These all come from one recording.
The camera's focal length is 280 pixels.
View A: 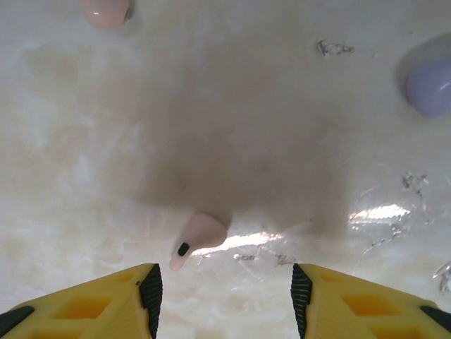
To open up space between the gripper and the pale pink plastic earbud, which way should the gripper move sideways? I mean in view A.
right
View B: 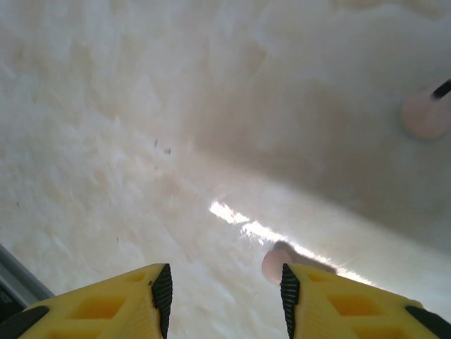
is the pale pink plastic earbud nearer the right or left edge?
right
